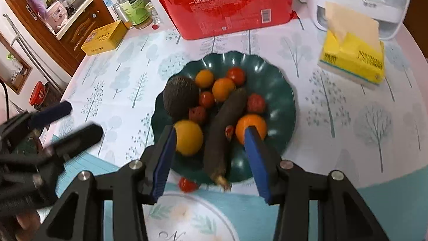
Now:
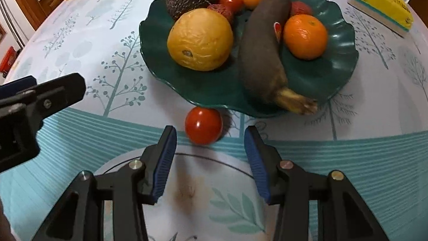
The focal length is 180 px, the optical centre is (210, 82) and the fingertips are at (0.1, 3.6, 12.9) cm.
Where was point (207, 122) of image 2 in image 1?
[187, 185]
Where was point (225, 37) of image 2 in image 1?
[195, 142]
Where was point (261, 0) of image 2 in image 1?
[225, 101]
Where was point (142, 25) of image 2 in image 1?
[152, 119]
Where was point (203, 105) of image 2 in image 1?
[186, 177]
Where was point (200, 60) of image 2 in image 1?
[184, 152]
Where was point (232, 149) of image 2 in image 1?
[203, 195]
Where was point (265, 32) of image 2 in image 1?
[218, 138]
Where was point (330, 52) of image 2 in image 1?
[271, 138]
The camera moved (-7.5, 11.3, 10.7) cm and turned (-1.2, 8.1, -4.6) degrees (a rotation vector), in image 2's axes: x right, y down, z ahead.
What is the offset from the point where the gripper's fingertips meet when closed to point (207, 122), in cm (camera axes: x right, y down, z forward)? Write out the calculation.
In image 1: (187, 185)
Lens distortion: too large to triangulate
Depth ≈ 11.7 cm
Right of the camera = (x - centre x) × depth / focal length = (207 - 210) × 11.7 / 180 = -0.2 cm
Down from the camera = (y - centre y) × depth / focal length = (122 - 82) × 11.7 / 180 = 2.6 cm
Offset = (right, down, depth) - fingertips = (-0.2, 2.6, 11.7) - (0.1, 3.6, 12.9) = (-0.3, -1.0, -1.2) cm
Between the fingers? maybe
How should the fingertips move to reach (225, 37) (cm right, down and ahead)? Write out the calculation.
In image 1: (195, 142)
Lens distortion: small
Corrected for the turn = (195, 142) rotated by (1.2, -8.1, 4.6) degrees = (164, 137)
Disparity in y = 137 - 37 = 100 px
Pixels from centre = 137 - 82 = 55 px
Depth = (focal length × move down - pixels from centre × move ahead) / disparity = (180 × 11.3 - 55 × 10.7) / 100 = (2034 - 588.5) / 100 = 1445.5 / 100 = 14.5 cm
Right of the camera = (x - centre x) × depth / focal length = (225 - 210) × 14.5 / 180 = 1.2 cm
Down from the camera = (y - centre y) × depth / focal length = (37 - 82) × 14.5 / 180 = -3.6 cm
Offset = (right, down, depth) - fingertips = (1.2, -3.6, 14.5) - (0.1, 3.6, 12.9) = (1.1, -7.2, 1.6) cm
Between the fingers? no
